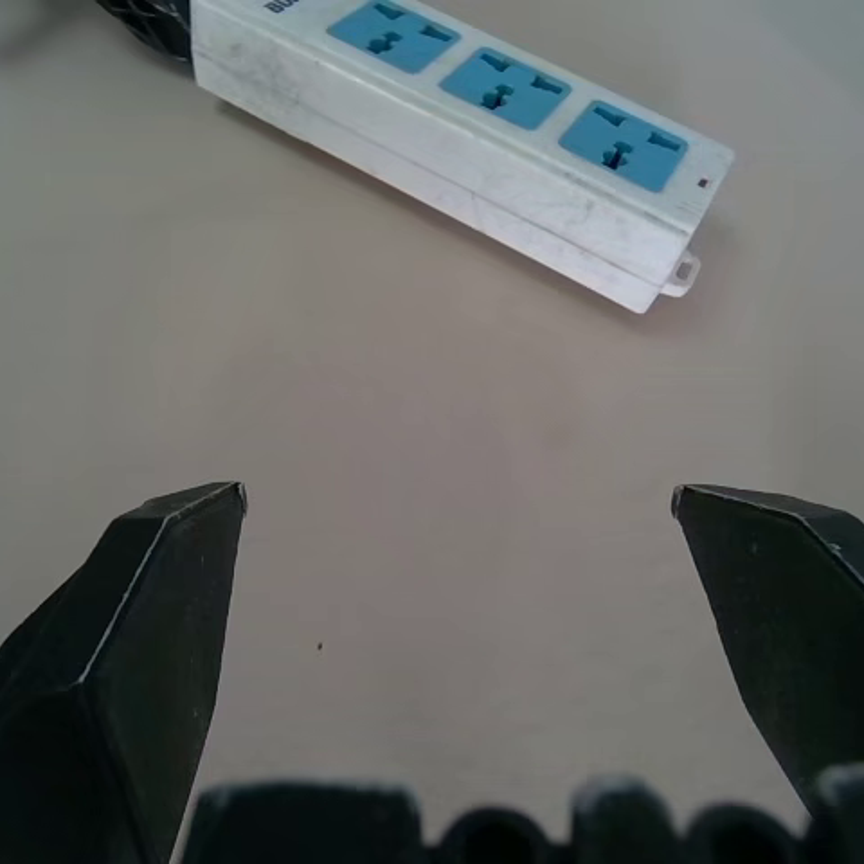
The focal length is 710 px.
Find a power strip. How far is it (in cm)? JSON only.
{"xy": [591, 184], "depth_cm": 21.2}
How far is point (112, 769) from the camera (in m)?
0.060
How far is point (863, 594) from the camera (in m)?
0.066
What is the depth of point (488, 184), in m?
0.225
